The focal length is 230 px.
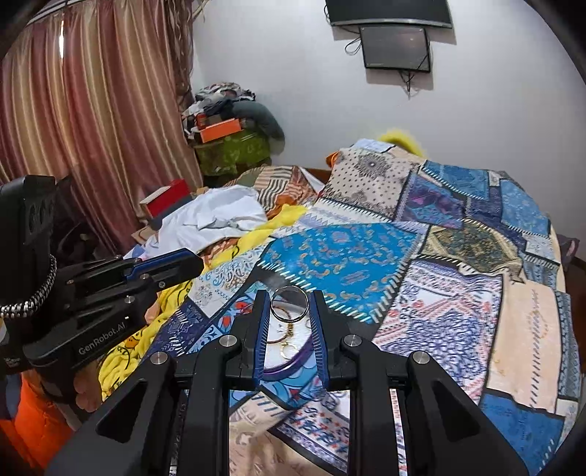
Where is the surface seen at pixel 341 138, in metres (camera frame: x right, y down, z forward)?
(0.391, -0.724, 1.424)

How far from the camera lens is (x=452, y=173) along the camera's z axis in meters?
0.586

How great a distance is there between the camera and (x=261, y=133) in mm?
1621

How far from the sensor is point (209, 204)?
34.61 inches

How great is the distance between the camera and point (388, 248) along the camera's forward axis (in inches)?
14.75

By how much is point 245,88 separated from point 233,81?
155mm

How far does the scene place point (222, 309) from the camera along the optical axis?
0.327m

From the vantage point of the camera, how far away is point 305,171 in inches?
40.07

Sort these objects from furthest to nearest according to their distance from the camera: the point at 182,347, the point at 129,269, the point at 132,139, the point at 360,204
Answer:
the point at 132,139, the point at 360,204, the point at 182,347, the point at 129,269

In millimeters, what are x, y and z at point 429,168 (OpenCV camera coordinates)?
(459, -234, 588)

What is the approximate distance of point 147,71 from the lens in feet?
3.738

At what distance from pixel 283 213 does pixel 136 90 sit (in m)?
1.670

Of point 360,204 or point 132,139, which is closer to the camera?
point 360,204

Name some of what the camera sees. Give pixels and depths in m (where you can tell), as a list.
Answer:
- patchwork bedspread [421, 257]: 0.335 m
- silver bangle [289, 303]
- red rectangular box [169, 195]: 1.083 m
- black wall-mounted screen [396, 47]
- orange box [220, 133]: 1.362 m

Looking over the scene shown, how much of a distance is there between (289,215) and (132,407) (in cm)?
59.7

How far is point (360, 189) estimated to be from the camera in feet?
1.913

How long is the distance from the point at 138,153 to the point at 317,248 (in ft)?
5.584

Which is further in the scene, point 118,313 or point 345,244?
point 345,244
